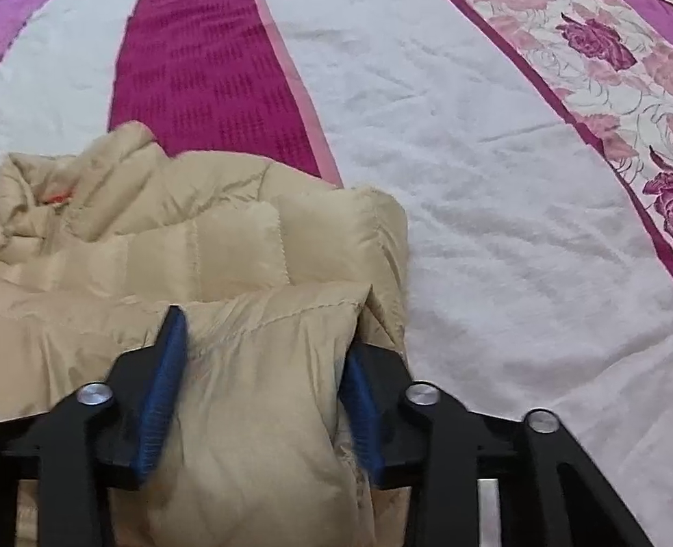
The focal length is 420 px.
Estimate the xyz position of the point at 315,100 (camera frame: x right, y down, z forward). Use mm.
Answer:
(-14, -140, 321)

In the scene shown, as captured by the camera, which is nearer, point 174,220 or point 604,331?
point 604,331

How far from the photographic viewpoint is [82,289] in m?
0.21

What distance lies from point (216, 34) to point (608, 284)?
44.2 cm

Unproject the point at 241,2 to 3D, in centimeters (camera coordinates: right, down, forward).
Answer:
(-10.7, -33.4, 42.6)

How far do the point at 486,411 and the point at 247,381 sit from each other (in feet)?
0.47

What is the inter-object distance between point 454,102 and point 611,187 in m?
0.14

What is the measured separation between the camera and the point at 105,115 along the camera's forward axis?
349 millimetres

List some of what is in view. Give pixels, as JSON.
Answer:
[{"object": "beige jacket", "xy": [196, 298]}]

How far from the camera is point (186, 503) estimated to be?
0.281ft

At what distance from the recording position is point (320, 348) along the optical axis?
10.7cm

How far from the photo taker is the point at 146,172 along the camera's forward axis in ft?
0.85

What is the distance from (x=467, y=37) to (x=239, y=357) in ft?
1.23

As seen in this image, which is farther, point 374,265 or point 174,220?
point 174,220

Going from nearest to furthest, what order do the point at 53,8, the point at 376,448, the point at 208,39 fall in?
the point at 376,448
the point at 208,39
the point at 53,8

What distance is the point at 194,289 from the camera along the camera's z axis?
20.6 centimetres

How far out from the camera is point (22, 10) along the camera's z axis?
0.62 meters

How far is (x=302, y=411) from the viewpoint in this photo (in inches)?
3.79
